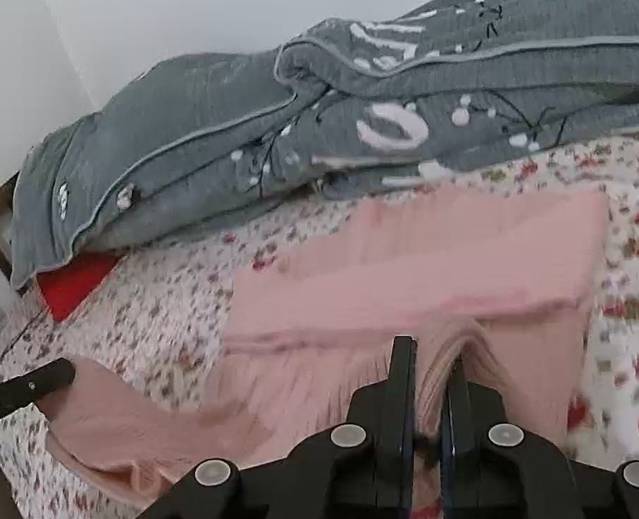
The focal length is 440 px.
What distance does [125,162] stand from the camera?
732 millimetres

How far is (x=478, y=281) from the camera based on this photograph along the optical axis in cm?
33.2

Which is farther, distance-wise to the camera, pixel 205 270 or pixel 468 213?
pixel 205 270

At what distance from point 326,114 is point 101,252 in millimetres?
698

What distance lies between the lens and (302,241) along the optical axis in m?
0.600

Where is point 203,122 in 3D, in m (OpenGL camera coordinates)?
(-0.201, 0.219, -0.684)

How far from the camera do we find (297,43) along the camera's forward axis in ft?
1.996

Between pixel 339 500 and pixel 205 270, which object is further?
pixel 205 270

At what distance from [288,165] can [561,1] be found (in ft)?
1.474

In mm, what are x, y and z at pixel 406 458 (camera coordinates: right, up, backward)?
(15, -38, -75)

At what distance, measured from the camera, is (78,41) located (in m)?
1.095

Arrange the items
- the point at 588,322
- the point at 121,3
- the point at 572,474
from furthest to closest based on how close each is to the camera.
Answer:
the point at 121,3 → the point at 588,322 → the point at 572,474

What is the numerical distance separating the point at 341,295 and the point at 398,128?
0.839 ft

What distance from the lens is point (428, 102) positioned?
51.9 centimetres

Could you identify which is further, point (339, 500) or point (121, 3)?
point (121, 3)

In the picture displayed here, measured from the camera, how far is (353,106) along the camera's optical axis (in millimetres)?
574

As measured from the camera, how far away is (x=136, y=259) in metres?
0.938

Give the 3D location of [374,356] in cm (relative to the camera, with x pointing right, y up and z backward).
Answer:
(4.2, -7.7, -33.9)

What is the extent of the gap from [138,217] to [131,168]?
10.6cm

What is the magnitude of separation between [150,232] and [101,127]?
0.269m

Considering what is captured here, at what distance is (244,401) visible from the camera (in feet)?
1.240

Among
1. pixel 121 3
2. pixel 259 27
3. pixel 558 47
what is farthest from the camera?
pixel 121 3
